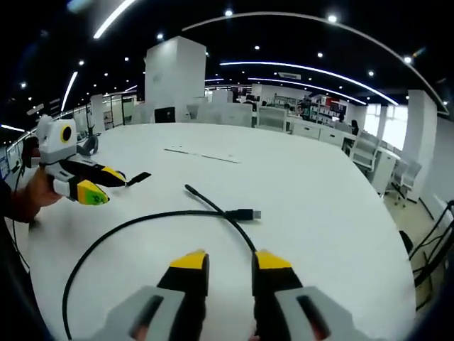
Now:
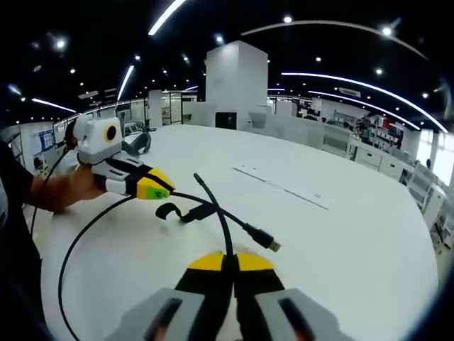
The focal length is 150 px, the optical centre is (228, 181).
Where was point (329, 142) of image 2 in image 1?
[267, 122]
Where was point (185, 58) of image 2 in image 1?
[126, 58]
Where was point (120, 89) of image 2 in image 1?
[63, 98]
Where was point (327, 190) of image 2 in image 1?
[243, 152]
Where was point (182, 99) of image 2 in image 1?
[123, 101]
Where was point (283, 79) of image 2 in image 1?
[222, 69]
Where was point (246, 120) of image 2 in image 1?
[184, 113]
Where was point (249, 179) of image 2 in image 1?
[177, 154]
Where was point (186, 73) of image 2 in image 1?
[127, 74]
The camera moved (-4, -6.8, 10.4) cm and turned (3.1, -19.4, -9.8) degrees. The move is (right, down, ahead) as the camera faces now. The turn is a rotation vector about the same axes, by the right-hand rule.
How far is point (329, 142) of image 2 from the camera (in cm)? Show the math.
In image 1: (267, 122)
Lens distortion: too large to triangulate
Estimated depth ≈ 162.2 cm
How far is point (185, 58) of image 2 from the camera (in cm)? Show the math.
In image 1: (126, 58)
Lens distortion: too large to triangulate
Estimated depth ≈ 278.5 cm
